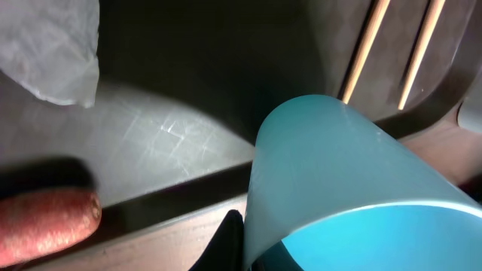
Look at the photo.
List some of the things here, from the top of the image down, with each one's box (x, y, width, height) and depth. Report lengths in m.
white plastic bag: [0, 0, 99, 107], 0.089 m
wooden chopstick: [398, 0, 47, 110], 0.143 m
wooden chopstick: [342, 0, 48, 104], 0.131 m
dark metal tray: [0, 0, 482, 266], 0.115 m
red carrot: [0, 188, 101, 79], 0.097 m

